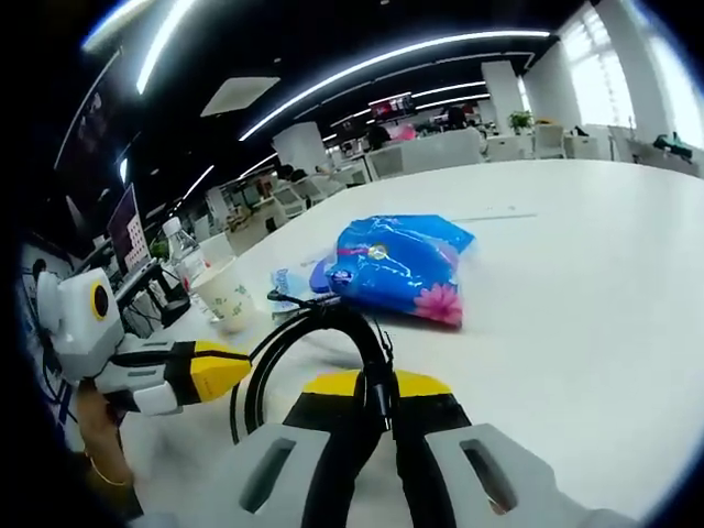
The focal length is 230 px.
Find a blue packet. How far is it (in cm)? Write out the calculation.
Position in the image: (403, 264)
Edge pixels: (383, 310), (406, 214)
Size in the image = sqrt((406 - 383)^2 + (310 - 214)^2) = 99 px
True size: about 8.8 cm
Distance = focal length * true size / size in the image = 230 * 8.8 / 99 = 20.4 cm
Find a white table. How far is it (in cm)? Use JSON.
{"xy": [572, 285], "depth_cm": 15.9}
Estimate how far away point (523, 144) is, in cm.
207.9
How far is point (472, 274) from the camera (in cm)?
22.8
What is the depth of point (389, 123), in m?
2.891
